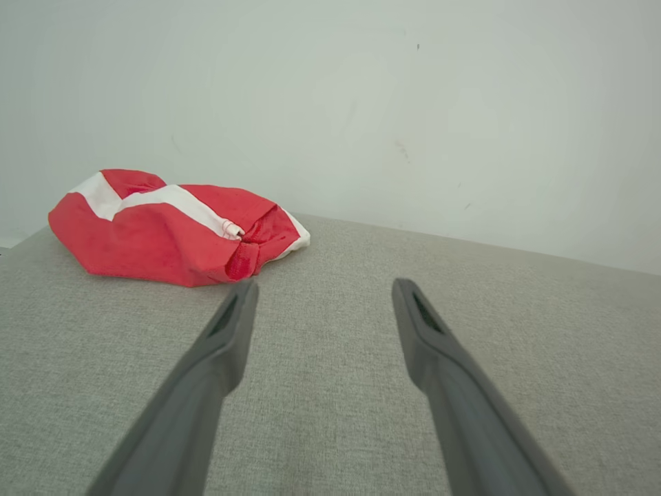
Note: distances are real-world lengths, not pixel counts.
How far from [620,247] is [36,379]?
968mm

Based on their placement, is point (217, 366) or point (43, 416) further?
point (43, 416)

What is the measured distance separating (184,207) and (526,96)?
59.1 centimetres

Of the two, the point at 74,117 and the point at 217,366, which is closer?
the point at 217,366

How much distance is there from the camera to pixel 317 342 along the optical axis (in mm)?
247

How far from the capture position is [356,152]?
622 mm

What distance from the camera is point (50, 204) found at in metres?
0.685

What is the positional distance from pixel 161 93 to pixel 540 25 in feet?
2.097

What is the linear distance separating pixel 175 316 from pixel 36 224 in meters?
0.721

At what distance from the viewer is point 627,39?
21.04 inches

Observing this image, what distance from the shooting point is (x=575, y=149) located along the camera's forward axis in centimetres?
62.5

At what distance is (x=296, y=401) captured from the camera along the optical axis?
0.681 feet

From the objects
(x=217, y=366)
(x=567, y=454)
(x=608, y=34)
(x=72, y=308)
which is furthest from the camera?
(x=608, y=34)

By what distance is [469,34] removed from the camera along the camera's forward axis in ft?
1.742

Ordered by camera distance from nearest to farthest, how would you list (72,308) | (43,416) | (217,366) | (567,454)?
(217,366)
(43,416)
(567,454)
(72,308)

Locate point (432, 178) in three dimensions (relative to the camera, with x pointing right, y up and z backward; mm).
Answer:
(195, 133, -652)

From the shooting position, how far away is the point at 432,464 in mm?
192

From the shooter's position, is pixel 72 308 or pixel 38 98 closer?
pixel 72 308

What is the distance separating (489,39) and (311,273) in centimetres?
50.0

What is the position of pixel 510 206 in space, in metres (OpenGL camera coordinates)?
(0.359, 0.084, -0.684)

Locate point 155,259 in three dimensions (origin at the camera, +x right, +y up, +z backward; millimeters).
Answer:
(-142, -9, -268)

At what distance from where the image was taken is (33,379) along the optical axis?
19.0 cm

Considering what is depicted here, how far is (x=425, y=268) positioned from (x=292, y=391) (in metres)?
0.207
